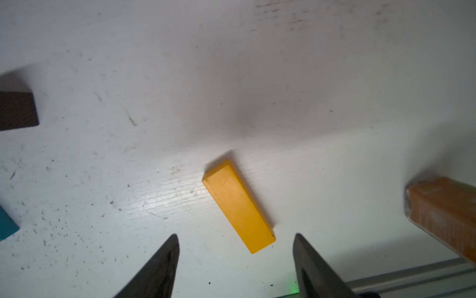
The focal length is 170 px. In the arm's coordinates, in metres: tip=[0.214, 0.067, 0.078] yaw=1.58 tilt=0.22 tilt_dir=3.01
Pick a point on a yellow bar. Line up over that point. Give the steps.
Yellow bar: at (223, 183)
Going straight down, the gripper lands at: (236, 190)
Gap right in the image ≈ -0.011 m
Gap up in the image ≈ 0.006 m
Image right, in the arm's axes = (cos(yaw), sin(yaw)) = (cos(1.58), sin(1.58)) = (-0.009, 1.000)
Image up, in the arm's axes = (-sin(yaw), cos(yaw)) = (-1.000, -0.009)
Move = gap right × image right + gap up × image up = -0.011 × (-0.009, 1.000) + 0.006 × (-1.000, -0.009) = (-0.006, -0.011) m
Target = tip + move = (0.214, 0.067) + (-0.006, -0.011) = (0.208, 0.056) m
Distance to move = √((-0.006)² + (-0.011)²) = 0.013 m
Lined up before moving (within 0.02 m)? 0.013 < 0.02, so yes
